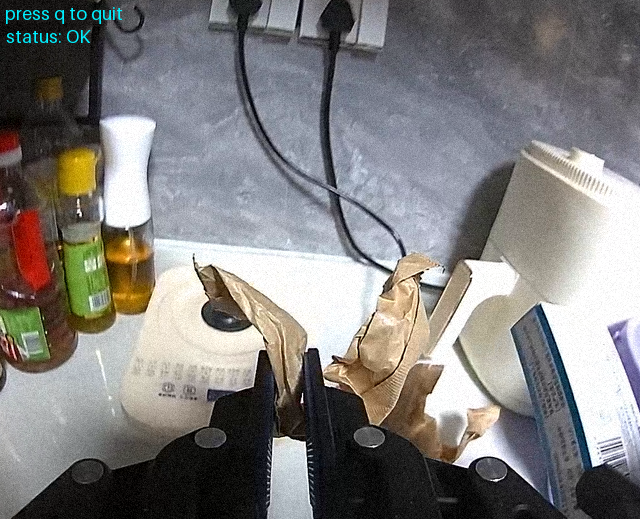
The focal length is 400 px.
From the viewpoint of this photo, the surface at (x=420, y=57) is 15.1 inches away.
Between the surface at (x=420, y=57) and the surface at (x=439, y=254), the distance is 10.0 inches.
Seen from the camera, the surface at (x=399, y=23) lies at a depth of 14.2 inches.
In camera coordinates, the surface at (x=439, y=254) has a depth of 20.3 inches.
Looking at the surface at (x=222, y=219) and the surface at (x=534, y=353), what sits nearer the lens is the surface at (x=534, y=353).
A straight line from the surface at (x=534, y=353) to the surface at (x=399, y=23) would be 13.9 inches long.
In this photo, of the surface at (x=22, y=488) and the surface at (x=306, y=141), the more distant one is the surface at (x=306, y=141).
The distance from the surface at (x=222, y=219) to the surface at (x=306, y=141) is 5.2 inches.
